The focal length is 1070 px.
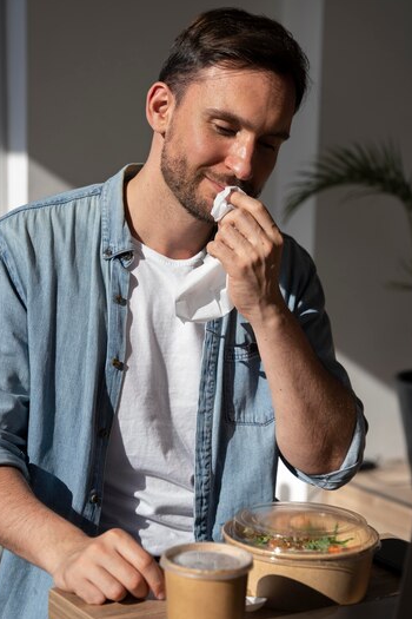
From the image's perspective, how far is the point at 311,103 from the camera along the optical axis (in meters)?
4.16

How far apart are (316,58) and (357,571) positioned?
3127mm

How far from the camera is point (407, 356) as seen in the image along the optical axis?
4548 millimetres

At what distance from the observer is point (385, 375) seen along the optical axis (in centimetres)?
448

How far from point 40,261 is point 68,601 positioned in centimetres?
62

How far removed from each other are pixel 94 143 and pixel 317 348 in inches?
79.7

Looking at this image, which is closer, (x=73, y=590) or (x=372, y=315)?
(x=73, y=590)

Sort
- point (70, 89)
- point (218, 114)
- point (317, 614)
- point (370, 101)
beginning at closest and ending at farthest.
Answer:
point (317, 614), point (218, 114), point (70, 89), point (370, 101)

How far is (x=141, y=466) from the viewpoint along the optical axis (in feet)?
5.62

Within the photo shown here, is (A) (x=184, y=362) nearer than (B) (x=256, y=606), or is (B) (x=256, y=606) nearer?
(B) (x=256, y=606)

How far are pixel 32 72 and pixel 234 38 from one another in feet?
6.37

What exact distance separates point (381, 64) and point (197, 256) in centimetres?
269

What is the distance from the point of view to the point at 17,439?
5.32 feet

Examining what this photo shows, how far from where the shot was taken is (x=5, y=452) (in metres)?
1.52

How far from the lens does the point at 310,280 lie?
74.4 inches

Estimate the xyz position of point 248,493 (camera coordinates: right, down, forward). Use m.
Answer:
(0.07, 0.30, 1.77)

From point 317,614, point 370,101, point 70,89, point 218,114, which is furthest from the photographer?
point 370,101

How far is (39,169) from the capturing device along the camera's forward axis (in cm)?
356

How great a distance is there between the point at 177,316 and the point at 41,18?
2048 mm

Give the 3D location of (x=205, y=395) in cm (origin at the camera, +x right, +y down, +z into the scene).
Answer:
(0, 14, 175)

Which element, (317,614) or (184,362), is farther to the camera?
(184,362)

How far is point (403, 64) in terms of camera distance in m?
4.33

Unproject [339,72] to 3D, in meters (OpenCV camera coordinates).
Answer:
(0.52, -0.92, 4.16)
